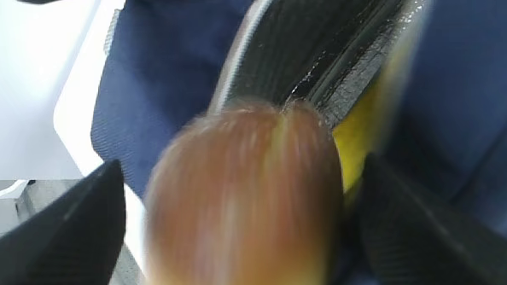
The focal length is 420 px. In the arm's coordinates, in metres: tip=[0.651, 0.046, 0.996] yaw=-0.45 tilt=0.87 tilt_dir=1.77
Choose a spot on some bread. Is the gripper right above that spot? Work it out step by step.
Bread: pixel (244, 208)
Spot straight below the gripper: (242, 186)
Gap right in the picture: about 0.012 m
Gap up in the picture: about -0.006 m
Picture right, in the arm's axes = (cos(yaw), sin(yaw)) = (cos(-0.45), sin(-0.45)) = (0.900, -0.435)
Picture up, in the arm's axes = (-sin(yaw), cos(yaw)) = (0.435, 0.900)
Move = gap right * picture right + gap up * picture up = 0.012 * (0.900, -0.435) + (-0.006) * (0.435, 0.900) = (0.008, -0.011) m
New position = tip + move = (0.651, 0.046) + (0.008, -0.011) = (0.659, 0.035) m
Length of the move = sqrt(0.008^2 + (-0.011)^2) = 0.014 m
Lined up (within 0.02 m)? 0.014 < 0.02, so yes
